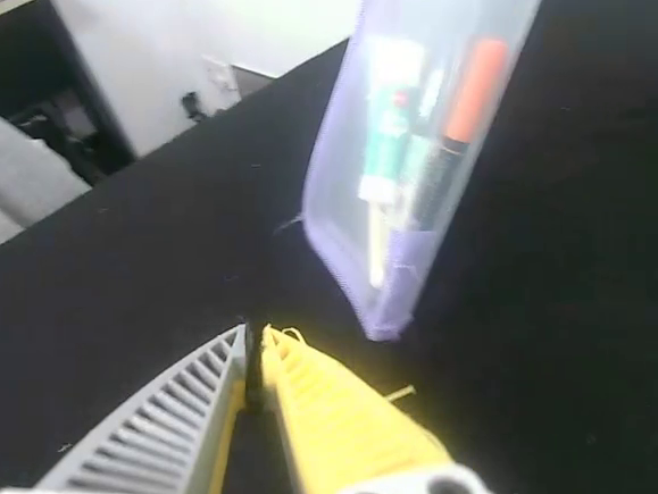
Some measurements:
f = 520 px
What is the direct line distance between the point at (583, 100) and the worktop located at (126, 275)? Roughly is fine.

0.37 meters

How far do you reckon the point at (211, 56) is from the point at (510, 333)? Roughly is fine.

1.51 meters

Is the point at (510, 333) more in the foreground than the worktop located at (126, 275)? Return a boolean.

True

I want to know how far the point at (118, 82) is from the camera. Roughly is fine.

1.50 meters

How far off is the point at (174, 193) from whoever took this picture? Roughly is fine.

0.45 meters

